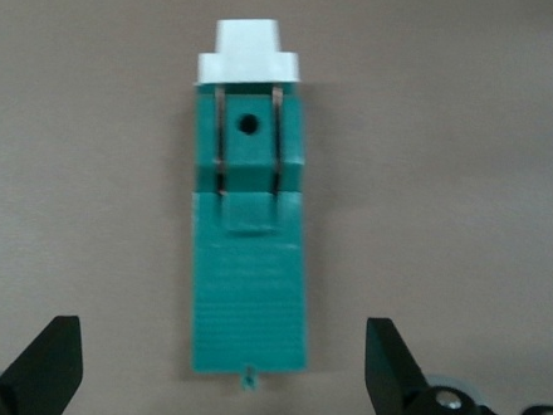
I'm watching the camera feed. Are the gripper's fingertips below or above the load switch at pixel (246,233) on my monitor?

Below

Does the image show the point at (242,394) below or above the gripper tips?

Below

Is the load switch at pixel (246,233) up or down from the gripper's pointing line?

Up

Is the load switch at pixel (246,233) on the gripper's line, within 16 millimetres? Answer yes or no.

No

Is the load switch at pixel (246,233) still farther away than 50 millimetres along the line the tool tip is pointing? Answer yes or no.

No

